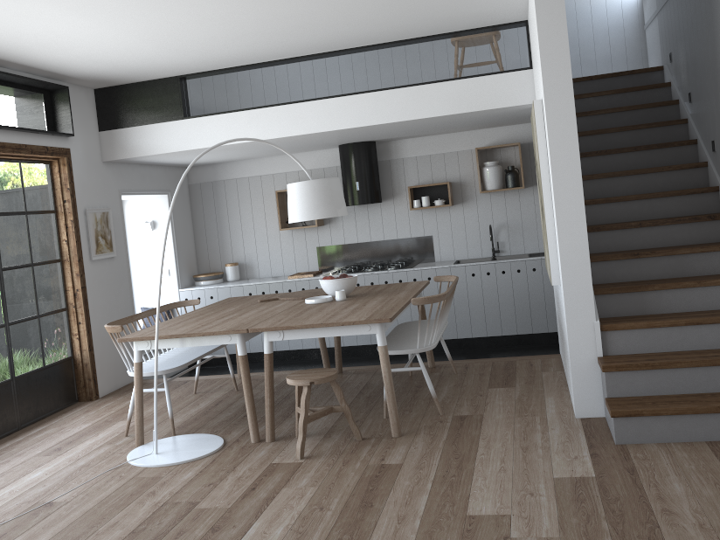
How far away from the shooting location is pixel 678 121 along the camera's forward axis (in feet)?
20.9

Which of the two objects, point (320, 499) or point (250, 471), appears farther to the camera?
point (250, 471)

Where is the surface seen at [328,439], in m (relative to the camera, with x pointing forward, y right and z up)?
(4.98, -0.20, -1.08)

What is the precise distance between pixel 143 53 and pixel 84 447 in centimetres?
302

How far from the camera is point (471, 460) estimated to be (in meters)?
4.29

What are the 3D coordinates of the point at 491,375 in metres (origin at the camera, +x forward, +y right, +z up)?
(6.24, 1.05, -0.84)

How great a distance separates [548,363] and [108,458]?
11.5ft

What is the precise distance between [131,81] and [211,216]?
2.36m

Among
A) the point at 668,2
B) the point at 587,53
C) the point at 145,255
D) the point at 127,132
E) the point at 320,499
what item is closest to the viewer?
the point at 320,499

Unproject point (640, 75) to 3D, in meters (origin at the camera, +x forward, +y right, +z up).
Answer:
(7.16, 2.61, 1.81)

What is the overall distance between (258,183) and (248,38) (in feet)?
10.4

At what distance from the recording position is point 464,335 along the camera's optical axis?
808cm

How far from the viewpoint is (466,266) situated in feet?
26.3

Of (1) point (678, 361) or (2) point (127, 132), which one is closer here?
(1) point (678, 361)

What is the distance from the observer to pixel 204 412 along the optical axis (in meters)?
6.00

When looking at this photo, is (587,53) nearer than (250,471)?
No

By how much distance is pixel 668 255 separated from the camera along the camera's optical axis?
5.19 meters

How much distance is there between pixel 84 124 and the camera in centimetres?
702

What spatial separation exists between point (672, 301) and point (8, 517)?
4103mm

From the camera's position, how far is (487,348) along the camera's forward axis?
8042 mm

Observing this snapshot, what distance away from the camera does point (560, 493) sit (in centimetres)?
372

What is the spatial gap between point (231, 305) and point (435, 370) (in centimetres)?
181

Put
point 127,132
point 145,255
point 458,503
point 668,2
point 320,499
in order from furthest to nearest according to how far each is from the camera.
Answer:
point 145,255, point 127,132, point 668,2, point 320,499, point 458,503
